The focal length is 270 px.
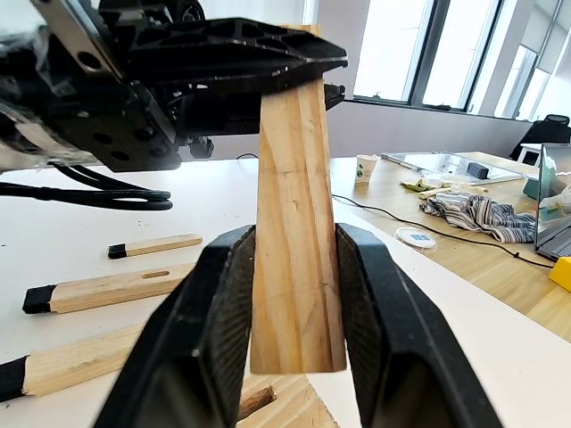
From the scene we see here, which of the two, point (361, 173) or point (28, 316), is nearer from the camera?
point (28, 316)

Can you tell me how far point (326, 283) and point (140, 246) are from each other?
41.5cm

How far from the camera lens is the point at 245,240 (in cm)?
9.0

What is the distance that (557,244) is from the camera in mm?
650

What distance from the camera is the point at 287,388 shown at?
23.4 centimetres

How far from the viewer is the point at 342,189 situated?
0.871 meters

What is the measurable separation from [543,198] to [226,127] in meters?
0.815

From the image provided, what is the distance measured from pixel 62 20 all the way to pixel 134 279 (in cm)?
31.0

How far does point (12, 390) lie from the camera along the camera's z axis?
0.704 feet

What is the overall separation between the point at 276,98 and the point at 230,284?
89 mm

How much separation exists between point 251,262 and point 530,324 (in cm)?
47.0

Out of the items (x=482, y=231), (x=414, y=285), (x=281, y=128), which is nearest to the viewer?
(x=414, y=285)

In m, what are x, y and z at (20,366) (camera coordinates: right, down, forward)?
(-0.231, 0.124, 0.226)

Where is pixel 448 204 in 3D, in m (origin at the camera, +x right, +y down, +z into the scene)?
(0.426, -0.043, 0.747)

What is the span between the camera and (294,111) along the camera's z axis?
0.392 feet

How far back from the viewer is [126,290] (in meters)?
0.333

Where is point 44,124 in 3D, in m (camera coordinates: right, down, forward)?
(-0.126, -0.049, 0.137)

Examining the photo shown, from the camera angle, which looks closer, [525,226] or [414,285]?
[414,285]

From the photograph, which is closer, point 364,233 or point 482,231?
point 364,233

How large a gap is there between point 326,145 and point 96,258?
42.9 cm

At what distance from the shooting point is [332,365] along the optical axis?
0.086 meters

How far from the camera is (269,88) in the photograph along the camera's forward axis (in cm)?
12.1

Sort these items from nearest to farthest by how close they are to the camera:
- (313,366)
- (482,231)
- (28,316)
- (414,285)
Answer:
1. (414,285)
2. (313,366)
3. (28,316)
4. (482,231)
